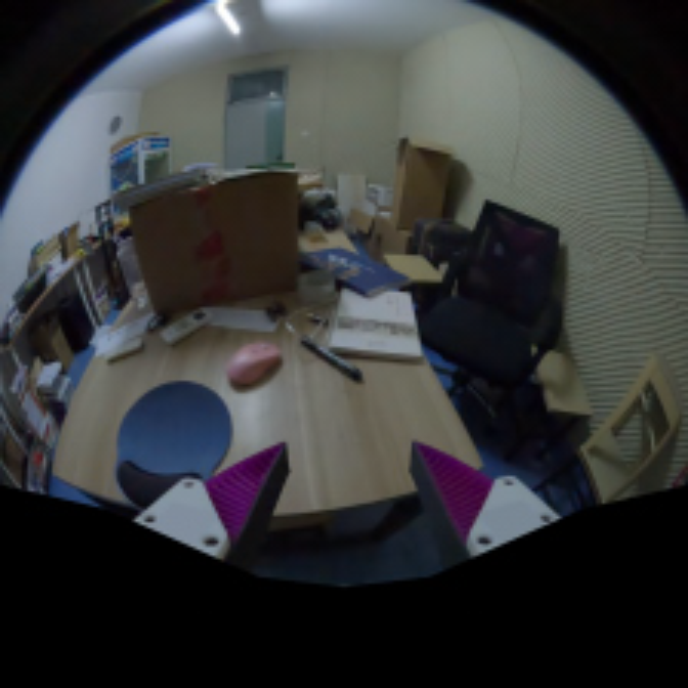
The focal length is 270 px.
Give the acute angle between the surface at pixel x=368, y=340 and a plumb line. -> 89°
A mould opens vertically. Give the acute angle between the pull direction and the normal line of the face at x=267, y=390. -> 0°
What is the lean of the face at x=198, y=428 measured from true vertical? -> 89°
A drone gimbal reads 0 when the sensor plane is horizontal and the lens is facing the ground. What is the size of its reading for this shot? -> 49°
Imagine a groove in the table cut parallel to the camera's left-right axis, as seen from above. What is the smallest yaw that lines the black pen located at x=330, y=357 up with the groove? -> 44°
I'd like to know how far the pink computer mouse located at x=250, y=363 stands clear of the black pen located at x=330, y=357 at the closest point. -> 5 cm
